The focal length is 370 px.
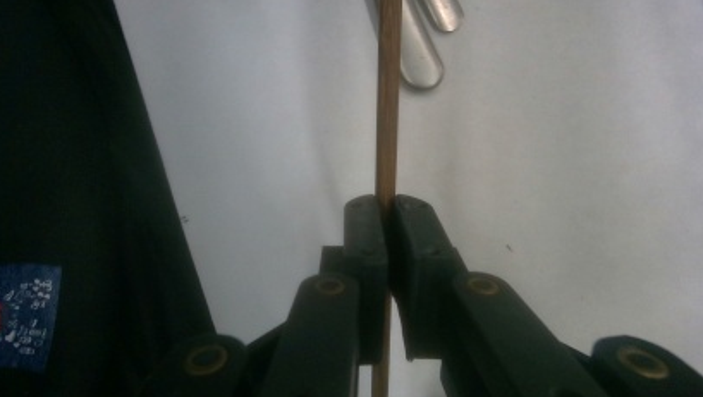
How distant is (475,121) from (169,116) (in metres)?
0.13

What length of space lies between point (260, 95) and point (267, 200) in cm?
4.3

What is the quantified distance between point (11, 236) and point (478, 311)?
0.20m

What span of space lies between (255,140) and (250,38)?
1.64 inches

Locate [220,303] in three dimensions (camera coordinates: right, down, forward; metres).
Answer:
(-0.055, 0.044, 0.156)

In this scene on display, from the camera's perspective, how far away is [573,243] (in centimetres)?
16.1

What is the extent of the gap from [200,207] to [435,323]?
0.12 meters

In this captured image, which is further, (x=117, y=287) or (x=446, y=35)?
(x=117, y=287)

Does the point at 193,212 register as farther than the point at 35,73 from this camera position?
No

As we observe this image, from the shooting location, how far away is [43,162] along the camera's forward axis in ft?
0.55

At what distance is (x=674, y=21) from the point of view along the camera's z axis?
15.9cm

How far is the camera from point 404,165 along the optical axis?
0.515ft

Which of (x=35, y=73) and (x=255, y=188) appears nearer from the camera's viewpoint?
(x=255, y=188)

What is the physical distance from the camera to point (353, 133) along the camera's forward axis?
0.16 meters

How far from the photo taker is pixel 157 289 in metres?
0.17

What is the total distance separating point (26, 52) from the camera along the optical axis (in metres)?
0.18

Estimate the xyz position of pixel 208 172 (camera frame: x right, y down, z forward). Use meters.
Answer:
(-0.059, -0.011, 0.154)

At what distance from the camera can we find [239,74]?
15.3 cm

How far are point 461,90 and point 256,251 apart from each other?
0.11 metres

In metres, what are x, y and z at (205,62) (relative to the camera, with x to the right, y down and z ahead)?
(-0.060, -0.056, 0.153)

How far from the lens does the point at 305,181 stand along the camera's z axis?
156mm
